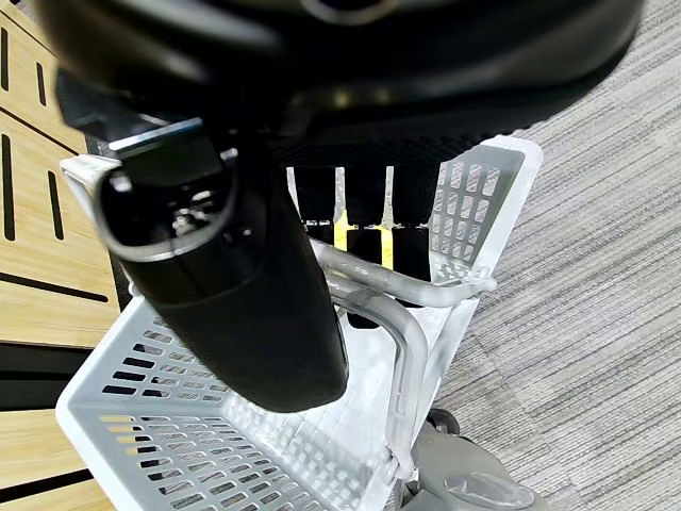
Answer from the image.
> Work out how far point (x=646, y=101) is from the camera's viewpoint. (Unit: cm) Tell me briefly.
The camera is 61.6cm from point (x=646, y=101).
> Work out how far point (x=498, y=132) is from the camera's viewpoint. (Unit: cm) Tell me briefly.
The camera is 6.1cm from point (x=498, y=132).
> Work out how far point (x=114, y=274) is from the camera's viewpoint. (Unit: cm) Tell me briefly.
The camera is 81.3cm from point (x=114, y=274).
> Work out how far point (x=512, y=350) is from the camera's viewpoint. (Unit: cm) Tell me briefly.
The camera is 56.3cm from point (x=512, y=350).
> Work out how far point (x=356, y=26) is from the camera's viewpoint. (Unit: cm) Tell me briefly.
The camera is 4.2cm from point (x=356, y=26).
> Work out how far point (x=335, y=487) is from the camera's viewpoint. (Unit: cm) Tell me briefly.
The camera is 34.6cm from point (x=335, y=487).
